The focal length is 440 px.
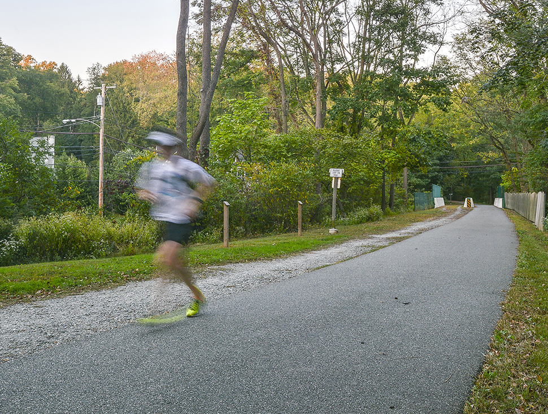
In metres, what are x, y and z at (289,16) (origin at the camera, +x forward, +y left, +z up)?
(24.07, -0.85, 10.44)

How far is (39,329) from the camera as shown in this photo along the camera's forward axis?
4.57 m

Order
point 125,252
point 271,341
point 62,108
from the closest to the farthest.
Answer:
point 271,341 → point 125,252 → point 62,108

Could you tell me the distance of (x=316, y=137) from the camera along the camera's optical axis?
21.3 metres

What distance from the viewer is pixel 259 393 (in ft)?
10.2

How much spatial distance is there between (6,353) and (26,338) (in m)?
0.43

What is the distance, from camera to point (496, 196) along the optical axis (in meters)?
73.4

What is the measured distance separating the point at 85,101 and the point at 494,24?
4825 cm

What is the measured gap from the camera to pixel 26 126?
150ft

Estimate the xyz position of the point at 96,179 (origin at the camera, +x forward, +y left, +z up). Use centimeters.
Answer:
(3755, 1511, 236)

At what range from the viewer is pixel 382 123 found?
2529 centimetres

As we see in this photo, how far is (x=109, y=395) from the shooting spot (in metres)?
3.04

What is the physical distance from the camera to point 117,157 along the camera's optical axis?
37.2 meters

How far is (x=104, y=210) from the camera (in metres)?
16.0

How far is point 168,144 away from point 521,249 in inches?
399

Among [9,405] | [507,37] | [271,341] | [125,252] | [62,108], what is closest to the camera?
[9,405]

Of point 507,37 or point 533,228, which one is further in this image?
point 533,228

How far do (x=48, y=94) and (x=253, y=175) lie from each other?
1909 inches

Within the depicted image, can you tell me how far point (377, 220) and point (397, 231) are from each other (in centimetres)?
598

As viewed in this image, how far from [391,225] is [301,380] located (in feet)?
56.9

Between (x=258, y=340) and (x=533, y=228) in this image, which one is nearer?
(x=258, y=340)

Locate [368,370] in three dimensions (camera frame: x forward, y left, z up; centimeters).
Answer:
(353, -76, -131)

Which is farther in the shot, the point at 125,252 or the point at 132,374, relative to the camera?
the point at 125,252
